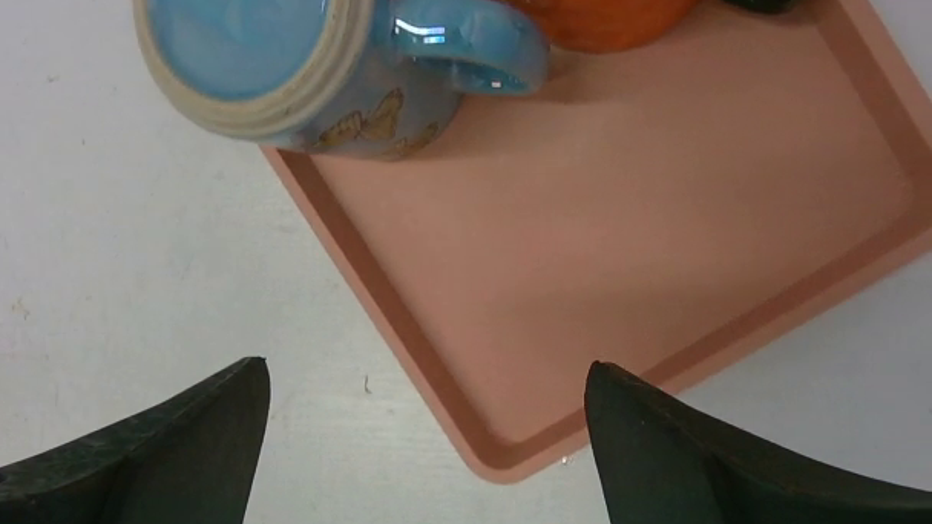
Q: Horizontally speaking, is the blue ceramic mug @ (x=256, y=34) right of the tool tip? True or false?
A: false
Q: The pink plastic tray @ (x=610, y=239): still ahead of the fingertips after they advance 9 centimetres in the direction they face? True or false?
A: true
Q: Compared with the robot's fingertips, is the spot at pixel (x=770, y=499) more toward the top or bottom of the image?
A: The spot at pixel (x=770, y=499) is closer to the bottom edge than the robot's fingertips.
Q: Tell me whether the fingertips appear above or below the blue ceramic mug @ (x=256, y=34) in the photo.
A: In the photo, the fingertips are below the blue ceramic mug @ (x=256, y=34).
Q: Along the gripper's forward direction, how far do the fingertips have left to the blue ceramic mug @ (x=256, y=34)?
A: The blue ceramic mug @ (x=256, y=34): 0.092 metres.
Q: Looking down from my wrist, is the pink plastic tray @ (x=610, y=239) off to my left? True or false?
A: false
